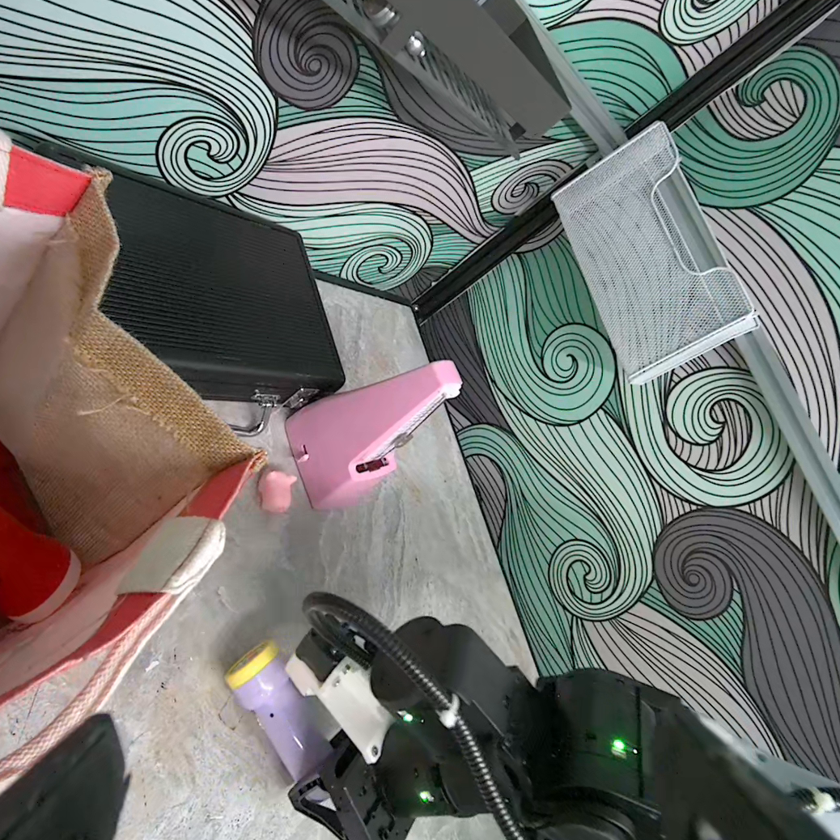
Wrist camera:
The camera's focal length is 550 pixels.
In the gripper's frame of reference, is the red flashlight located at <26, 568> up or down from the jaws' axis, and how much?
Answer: 12.8 centimeters down
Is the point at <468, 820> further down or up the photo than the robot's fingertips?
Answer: down
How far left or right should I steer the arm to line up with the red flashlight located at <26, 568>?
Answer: 20.9 centimeters to the left
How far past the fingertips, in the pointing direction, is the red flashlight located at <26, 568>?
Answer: approx. 18.4 centimeters
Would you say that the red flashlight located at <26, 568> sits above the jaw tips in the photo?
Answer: yes
